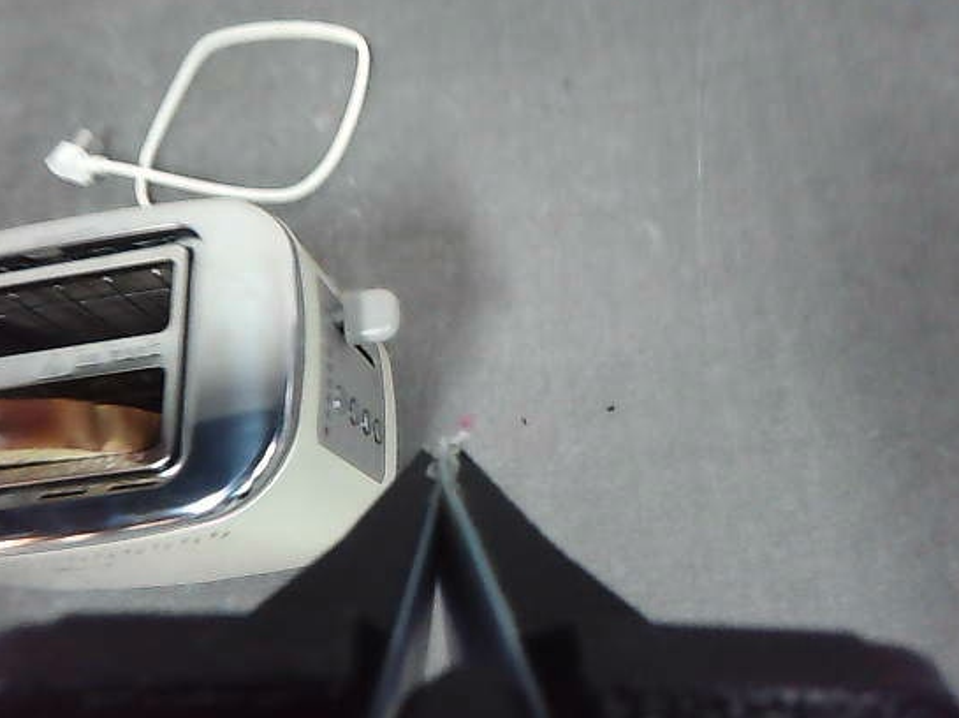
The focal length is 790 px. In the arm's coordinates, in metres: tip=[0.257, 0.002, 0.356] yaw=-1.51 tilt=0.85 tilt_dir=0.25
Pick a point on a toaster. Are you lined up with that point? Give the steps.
Toaster: pixel (138, 395)
Where the gripper would land if it went straight down: (580, 631)
Gap right in the image ~ -0.180 m
Gap up in the image ~ 0.087 m
Image right, in the arm's axes = (cos(yaw), sin(yaw)) = (cos(-1.51), sin(-1.51)) = (0.061, -0.998)
Image up, in the arm's axes = (-sin(yaw), cos(yaw)) = (0.998, 0.061)
Move = gap right * image right + gap up * image up = -0.180 * (0.061, -0.998) + 0.087 * (0.998, 0.061) = (0.076, 0.185) m
Target = tip + move = (0.257, 0.002) + (0.076, 0.185) = (0.333, 0.187) m
Length of the move = sqrt(0.076**2 + 0.185**2) = 0.200 m
Lined up (within 0.02 m)? 0.200 >= 0.02, so no
